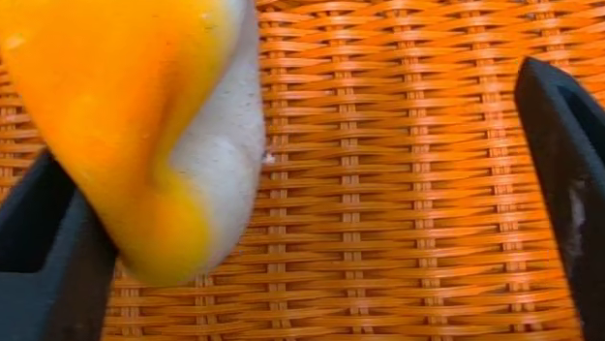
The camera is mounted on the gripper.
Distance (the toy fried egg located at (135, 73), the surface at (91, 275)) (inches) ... 1.2
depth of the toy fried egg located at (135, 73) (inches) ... 3.0
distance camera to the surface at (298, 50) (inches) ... 8.2
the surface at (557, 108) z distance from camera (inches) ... 4.1
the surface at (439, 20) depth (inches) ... 8.2
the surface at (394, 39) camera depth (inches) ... 8.2
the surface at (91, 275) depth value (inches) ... 3.5
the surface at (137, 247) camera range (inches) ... 3.7
